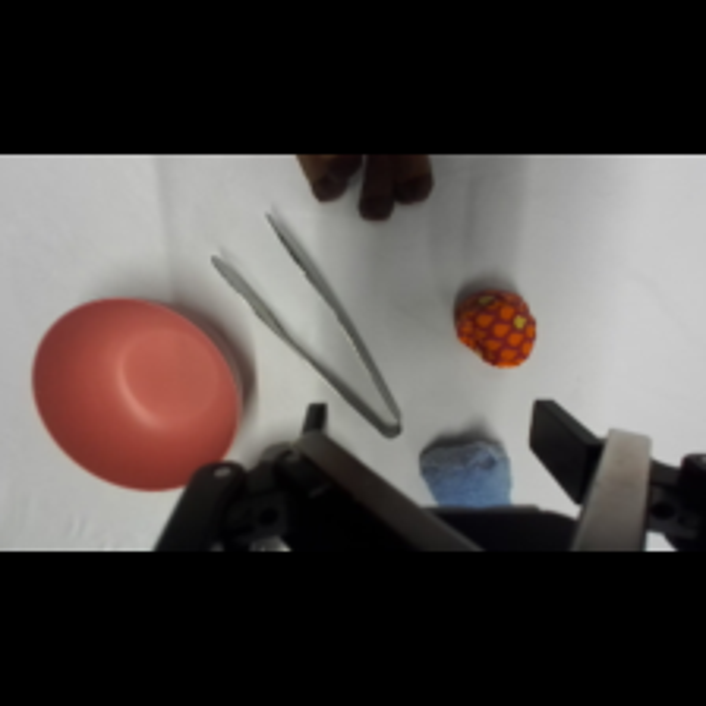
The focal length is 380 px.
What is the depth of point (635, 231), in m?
0.32
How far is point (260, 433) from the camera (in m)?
0.39
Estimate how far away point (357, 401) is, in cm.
37.5
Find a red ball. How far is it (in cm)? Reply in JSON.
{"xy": [496, 326], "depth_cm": 29.7}
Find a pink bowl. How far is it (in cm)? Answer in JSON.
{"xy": [137, 392], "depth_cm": 37.7}
